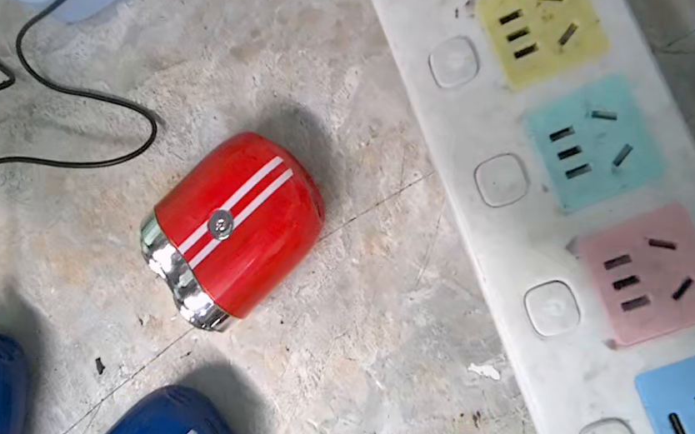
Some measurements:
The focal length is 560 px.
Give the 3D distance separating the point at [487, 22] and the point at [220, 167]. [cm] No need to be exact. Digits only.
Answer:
11
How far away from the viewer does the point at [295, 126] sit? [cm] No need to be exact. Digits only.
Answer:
24
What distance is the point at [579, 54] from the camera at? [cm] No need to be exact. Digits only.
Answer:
20
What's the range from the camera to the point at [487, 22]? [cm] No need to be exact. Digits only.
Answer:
20
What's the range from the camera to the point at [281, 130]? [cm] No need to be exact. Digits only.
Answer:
24
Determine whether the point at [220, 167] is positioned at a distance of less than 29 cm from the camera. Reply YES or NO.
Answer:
YES
